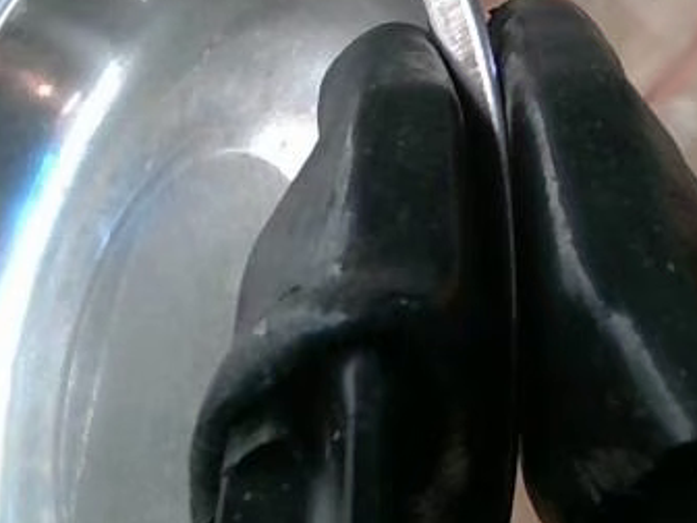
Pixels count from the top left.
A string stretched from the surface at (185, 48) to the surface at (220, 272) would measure 2 inches.
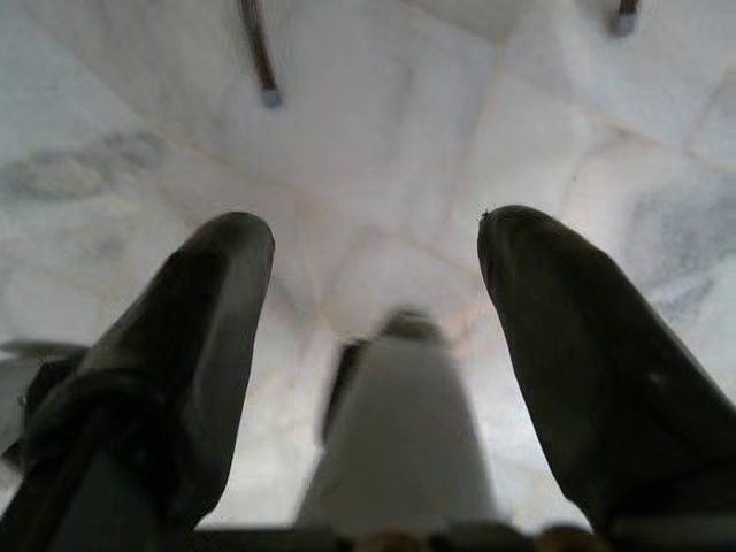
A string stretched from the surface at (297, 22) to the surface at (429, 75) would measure 8 inches.
